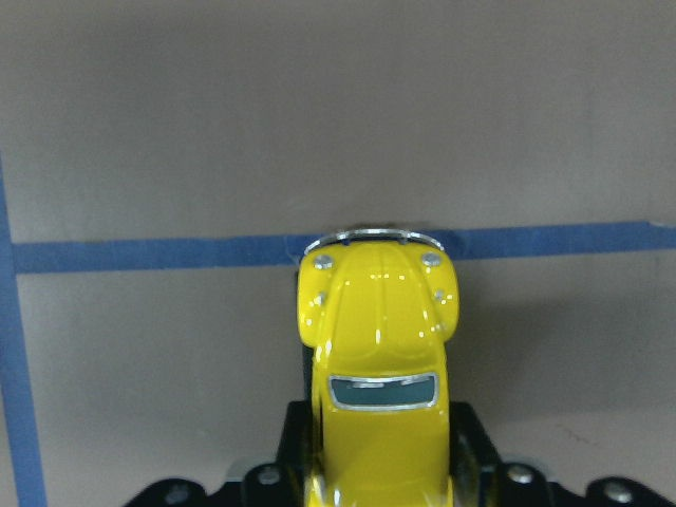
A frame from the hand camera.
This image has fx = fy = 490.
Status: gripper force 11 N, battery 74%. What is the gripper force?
The gripper force is 11 N.

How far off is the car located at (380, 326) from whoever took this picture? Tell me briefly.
Estimated at 14 centimetres.

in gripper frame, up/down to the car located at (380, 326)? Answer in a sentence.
Moving 4 centimetres up aligns it.

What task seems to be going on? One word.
Grasping

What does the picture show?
A yellow toy car sits between black gripper fingers on a grey surface marked with blue tape.

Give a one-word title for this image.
Beetle

